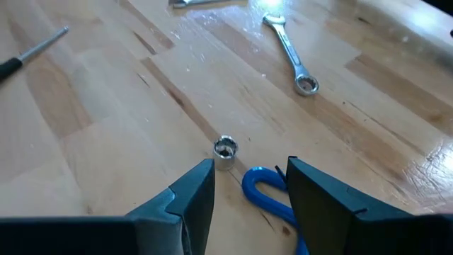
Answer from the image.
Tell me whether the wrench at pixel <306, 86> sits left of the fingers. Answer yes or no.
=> No
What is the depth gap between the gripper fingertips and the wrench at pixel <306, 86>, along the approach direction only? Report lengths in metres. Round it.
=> 0.13 metres
